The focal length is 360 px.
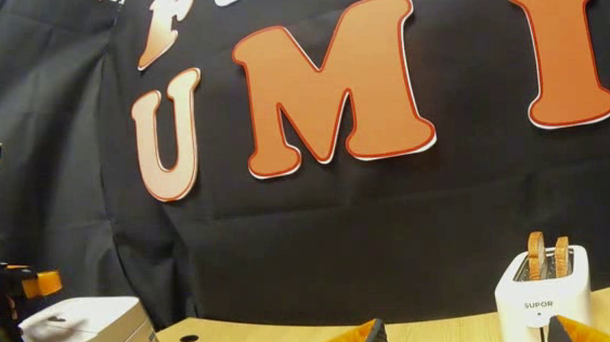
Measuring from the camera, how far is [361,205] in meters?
0.602

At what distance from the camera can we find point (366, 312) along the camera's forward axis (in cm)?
65.8

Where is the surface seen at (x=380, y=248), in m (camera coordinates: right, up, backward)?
(0.132, -0.159, -0.606)

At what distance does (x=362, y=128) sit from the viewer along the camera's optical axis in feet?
1.867

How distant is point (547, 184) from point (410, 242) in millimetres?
267

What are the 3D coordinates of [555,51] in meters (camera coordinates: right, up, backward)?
(0.375, 0.227, -0.414)

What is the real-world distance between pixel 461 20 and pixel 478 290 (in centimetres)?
55.2

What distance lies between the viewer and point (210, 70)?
736mm

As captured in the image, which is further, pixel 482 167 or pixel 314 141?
pixel 314 141

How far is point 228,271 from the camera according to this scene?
31.35 inches

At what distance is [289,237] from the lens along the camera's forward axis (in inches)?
27.00

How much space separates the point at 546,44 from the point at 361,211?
45.5 cm

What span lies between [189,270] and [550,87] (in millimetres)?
972

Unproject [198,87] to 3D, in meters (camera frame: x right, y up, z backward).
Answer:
(-0.259, 0.205, -0.754)

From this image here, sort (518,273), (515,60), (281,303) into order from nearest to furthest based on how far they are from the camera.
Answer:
1. (518,273)
2. (515,60)
3. (281,303)

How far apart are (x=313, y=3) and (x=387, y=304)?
68.0 centimetres

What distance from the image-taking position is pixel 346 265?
2.123 feet

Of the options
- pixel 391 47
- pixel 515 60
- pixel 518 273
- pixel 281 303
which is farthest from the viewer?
pixel 281 303

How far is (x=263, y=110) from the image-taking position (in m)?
0.660

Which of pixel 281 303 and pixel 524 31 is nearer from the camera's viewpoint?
pixel 524 31

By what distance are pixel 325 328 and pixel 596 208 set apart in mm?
635

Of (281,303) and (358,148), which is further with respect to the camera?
(281,303)

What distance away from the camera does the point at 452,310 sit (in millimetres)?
575
